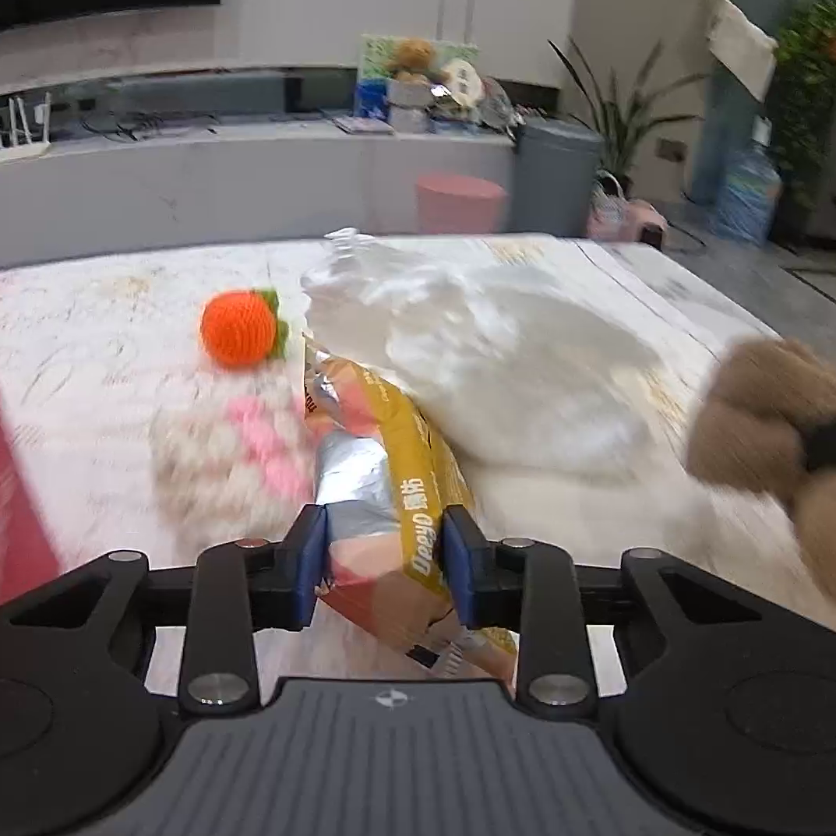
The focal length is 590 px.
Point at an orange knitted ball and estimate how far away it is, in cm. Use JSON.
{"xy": [238, 322], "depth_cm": 30.9}
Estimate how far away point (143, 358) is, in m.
0.317
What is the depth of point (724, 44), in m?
1.743
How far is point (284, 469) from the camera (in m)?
0.206
